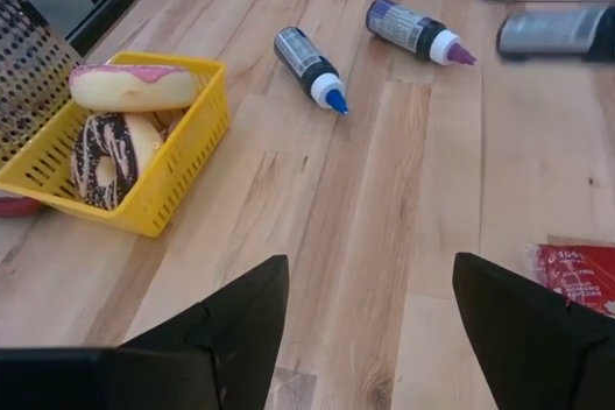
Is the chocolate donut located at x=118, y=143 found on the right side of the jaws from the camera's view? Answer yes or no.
no
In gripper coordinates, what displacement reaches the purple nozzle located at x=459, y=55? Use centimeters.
In the end effector's frame, the offset from the fingertips to the purple nozzle located at x=459, y=55 is 9.5 cm to the right, 6.6 cm up and 26.7 cm forward.
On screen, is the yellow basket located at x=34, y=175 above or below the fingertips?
The yellow basket located at x=34, y=175 appears above the fingertips in the picture.
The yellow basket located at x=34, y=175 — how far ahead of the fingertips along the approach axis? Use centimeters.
17.5 cm ahead.
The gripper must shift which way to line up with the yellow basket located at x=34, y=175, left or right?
Left for the yellow basket located at x=34, y=175.
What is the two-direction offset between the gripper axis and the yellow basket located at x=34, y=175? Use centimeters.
It's 24.3 cm to the left and 2.0 cm down.
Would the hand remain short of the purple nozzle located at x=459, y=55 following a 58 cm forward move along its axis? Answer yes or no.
no
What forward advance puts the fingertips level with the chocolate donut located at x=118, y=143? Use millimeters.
160 mm more.
